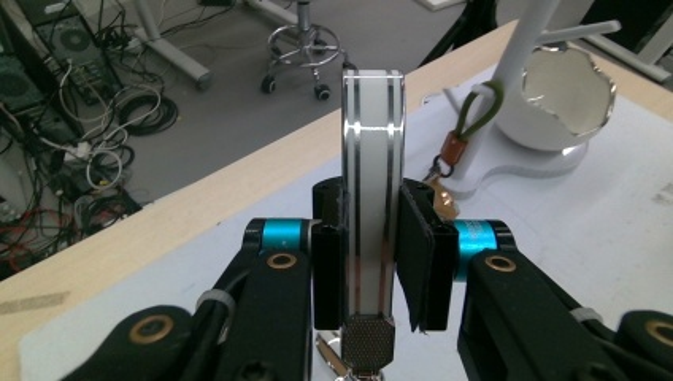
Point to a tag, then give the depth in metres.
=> (x=373, y=159), 0.086 m
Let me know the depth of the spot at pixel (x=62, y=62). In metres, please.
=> 1.239
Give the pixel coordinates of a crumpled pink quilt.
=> not found
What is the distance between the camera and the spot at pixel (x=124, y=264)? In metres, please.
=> 0.359
